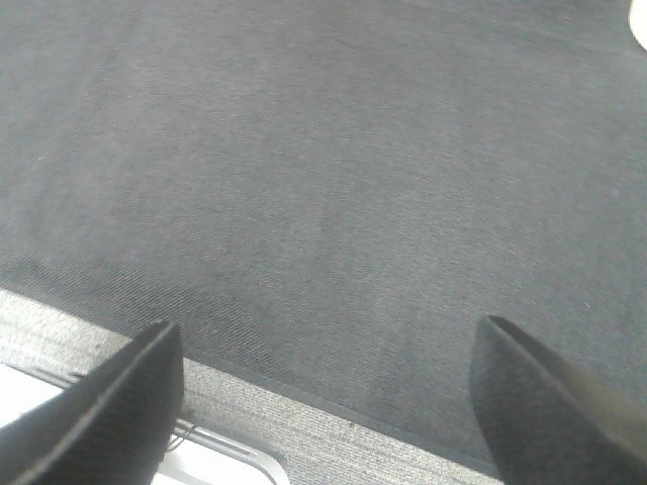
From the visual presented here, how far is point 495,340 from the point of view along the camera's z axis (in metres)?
0.105

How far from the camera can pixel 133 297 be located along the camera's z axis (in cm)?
32.2

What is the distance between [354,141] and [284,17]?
0.367 ft

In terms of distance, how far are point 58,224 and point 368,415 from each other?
234mm

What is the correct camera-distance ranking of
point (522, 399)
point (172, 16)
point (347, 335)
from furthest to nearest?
point (172, 16) > point (347, 335) > point (522, 399)

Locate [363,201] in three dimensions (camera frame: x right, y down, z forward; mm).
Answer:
(26, -15, 331)

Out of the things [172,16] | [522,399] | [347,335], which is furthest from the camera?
[172,16]

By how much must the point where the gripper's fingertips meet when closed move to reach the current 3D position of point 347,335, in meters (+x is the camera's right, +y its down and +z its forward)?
(0.014, 0.036, 0.188)

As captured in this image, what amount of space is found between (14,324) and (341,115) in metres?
0.249

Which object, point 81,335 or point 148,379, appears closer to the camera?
point 148,379

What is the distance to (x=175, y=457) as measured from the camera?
0.958 feet

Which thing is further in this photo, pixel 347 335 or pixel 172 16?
pixel 172 16

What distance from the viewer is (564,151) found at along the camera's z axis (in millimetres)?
334

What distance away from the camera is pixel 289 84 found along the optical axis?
358 millimetres

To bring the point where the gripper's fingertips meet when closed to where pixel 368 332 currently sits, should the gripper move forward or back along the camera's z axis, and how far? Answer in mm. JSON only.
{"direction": "forward", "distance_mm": 188}

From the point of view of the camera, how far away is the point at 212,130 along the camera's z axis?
351 mm

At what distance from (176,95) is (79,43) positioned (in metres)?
0.088

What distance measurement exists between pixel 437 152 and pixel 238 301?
0.163 m

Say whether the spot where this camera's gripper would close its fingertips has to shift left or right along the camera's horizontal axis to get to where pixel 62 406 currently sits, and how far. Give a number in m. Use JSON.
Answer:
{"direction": "left", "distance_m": 0.042}

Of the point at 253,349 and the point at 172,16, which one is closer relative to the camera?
the point at 253,349

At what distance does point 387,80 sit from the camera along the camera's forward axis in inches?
13.98

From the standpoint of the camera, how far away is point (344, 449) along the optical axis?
0.956ft

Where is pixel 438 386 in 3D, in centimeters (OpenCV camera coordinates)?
(6.7, 9.5, 29.8)

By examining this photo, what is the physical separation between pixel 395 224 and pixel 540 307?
100 millimetres

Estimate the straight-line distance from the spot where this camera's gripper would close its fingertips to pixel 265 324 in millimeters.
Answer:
198

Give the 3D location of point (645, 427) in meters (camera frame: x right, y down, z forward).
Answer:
(0.047, 0.029, 0.074)

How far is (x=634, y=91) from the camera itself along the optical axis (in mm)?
343
